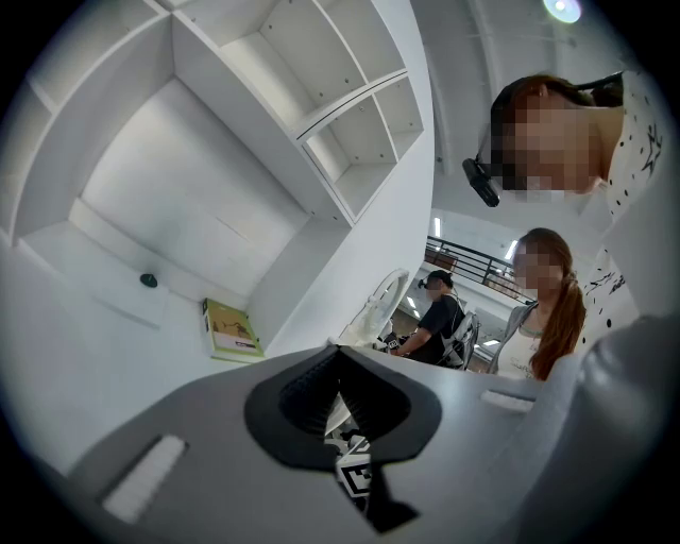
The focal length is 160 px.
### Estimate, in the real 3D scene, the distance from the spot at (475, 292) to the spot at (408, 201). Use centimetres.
Approx. 322.9cm

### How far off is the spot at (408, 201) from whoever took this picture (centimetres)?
Approx. 116.1cm

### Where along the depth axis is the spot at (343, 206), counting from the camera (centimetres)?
Approx. 42.6cm

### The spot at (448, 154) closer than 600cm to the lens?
Yes

